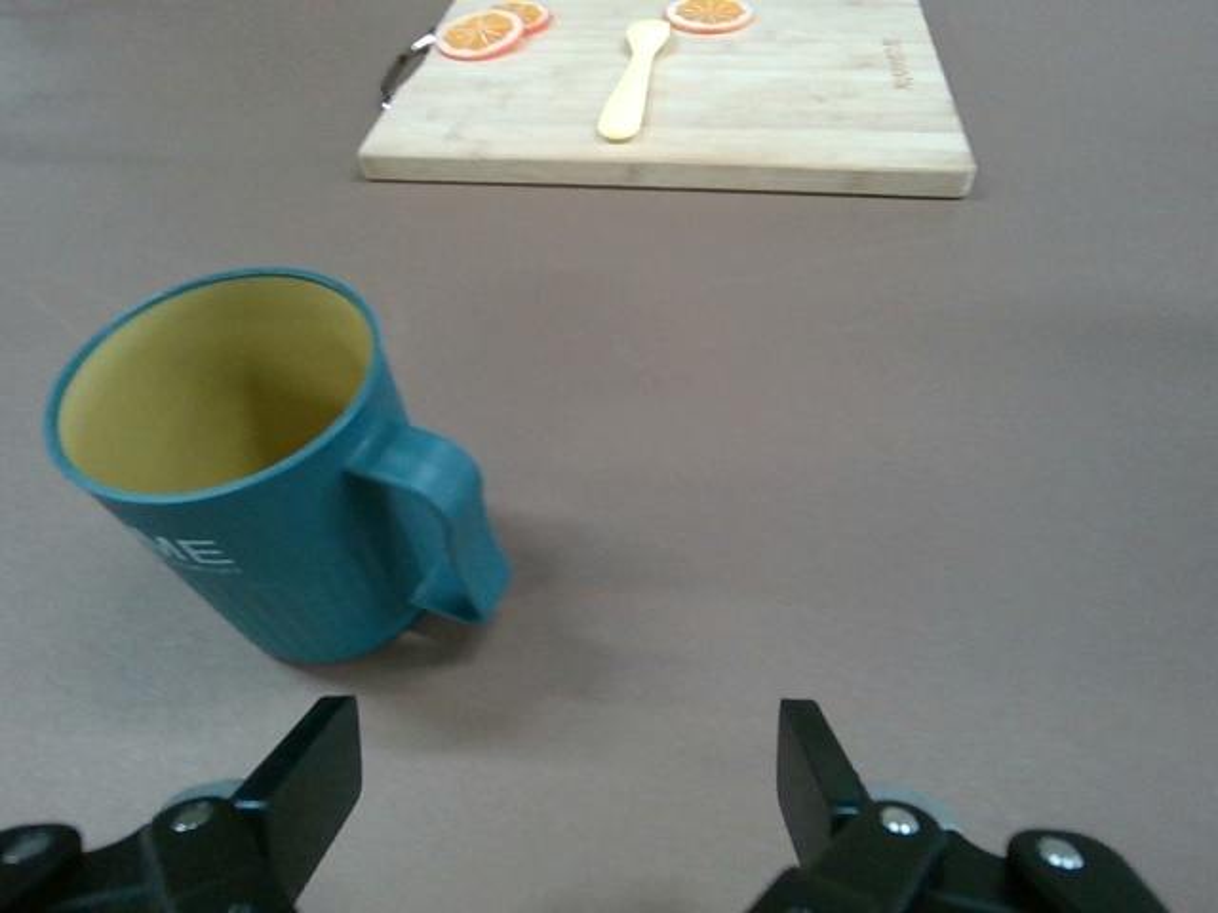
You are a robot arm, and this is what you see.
Which way should the camera pan to bring the cup to the centre of the view, right or left? left
Laying a cloth over one half of the frame, right or left, which half leaves the teal handle uncovered? right
Looking at this photo directly, which side of the picture is the teal handle on, left or right? left
